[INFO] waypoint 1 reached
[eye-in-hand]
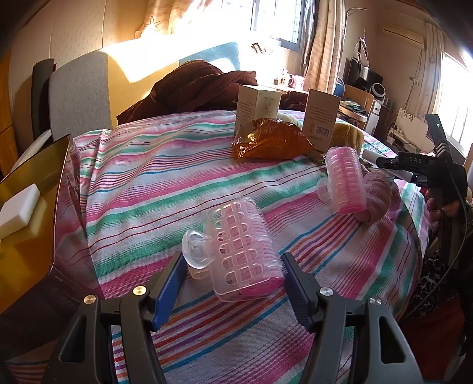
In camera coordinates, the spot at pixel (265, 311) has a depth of 3.8 inches.
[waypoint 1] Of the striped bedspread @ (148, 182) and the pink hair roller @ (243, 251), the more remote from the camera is the striped bedspread.
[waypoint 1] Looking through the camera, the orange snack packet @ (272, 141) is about 8.8 inches away.
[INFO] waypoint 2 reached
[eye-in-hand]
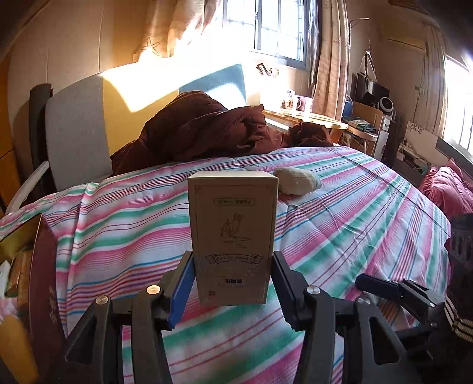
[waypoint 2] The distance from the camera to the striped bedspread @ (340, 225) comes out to 9.2 inches.
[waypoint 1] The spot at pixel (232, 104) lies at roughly 16.7 inches from the camera.
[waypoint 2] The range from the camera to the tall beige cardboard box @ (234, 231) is 4.1 inches.
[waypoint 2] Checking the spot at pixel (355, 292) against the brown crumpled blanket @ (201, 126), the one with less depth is the spot at pixel (355, 292).
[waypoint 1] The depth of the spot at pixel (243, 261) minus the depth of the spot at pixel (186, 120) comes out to -10.0 inches.
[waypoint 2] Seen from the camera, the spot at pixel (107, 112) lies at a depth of 23.6 inches.
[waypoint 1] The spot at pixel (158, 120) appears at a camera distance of 13.6 inches.
